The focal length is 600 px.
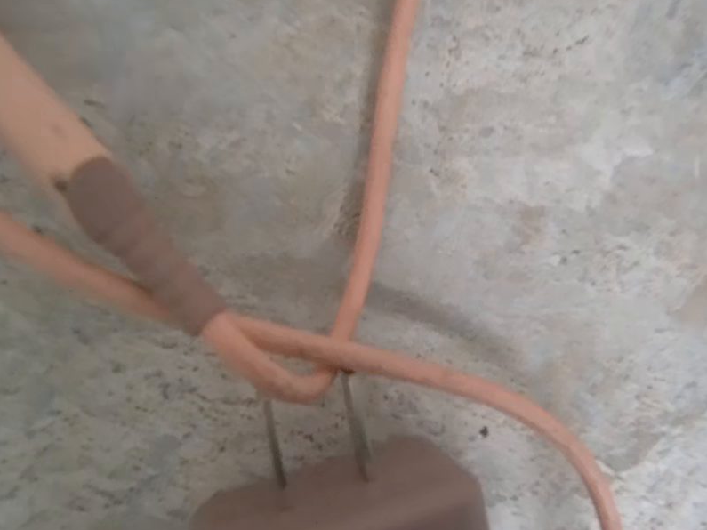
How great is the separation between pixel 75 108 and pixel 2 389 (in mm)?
40

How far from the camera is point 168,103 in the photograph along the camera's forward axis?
95 millimetres

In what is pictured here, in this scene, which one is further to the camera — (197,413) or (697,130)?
(697,130)

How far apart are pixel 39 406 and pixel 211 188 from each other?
0.130 ft

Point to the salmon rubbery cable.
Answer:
[395,60]

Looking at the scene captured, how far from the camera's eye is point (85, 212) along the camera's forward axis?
0.072 metres

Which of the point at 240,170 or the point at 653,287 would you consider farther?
the point at 653,287

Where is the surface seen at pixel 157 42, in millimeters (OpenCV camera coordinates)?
(-29, -31, 94)

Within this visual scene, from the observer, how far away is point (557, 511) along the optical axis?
113 millimetres

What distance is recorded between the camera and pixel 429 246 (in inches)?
4.16

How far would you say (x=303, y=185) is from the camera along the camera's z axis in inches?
3.93

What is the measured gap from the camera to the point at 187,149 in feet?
0.313

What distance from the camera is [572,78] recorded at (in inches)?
4.42

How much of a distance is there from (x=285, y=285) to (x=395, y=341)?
0.021m

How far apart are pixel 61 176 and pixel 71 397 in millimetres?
36

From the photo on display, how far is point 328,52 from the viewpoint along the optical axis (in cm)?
10.1

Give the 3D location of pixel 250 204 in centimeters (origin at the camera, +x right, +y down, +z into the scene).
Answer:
(-1.6, -0.9, 9.8)
